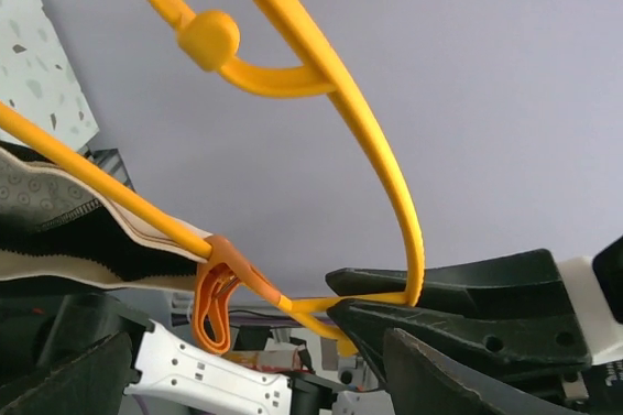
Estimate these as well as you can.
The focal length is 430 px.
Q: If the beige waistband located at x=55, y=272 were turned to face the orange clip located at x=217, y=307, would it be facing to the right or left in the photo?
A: right
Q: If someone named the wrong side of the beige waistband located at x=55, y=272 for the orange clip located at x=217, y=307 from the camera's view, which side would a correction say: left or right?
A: right
